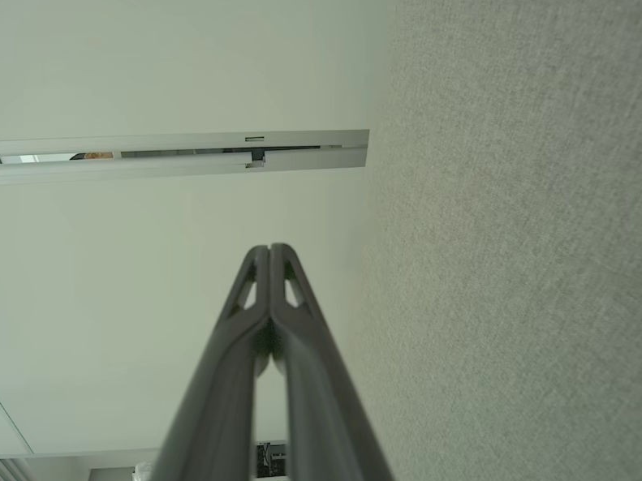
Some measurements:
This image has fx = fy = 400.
depth reading for point x=185, y=320 (mm): 954
point x=380, y=163 depth (mm): 395
point x=137, y=418 depth (mm): 1142
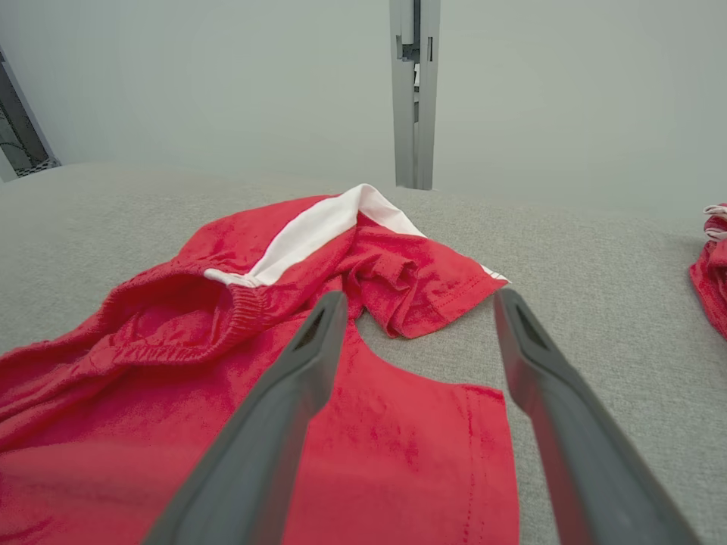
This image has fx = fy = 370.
depth reading for point x=431, y=85 (mm): 634
point x=181, y=260 depth (mm): 234
point x=374, y=408 depth (mm): 175
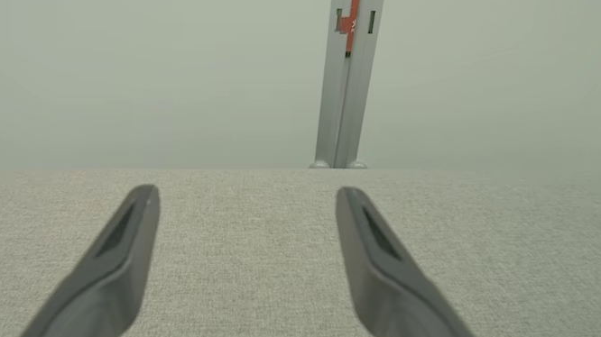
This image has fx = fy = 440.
depth reading for point x=429, y=214 (mm): 413
point x=408, y=110 depth (mm): 803
point x=370, y=239 depth (mm): 91
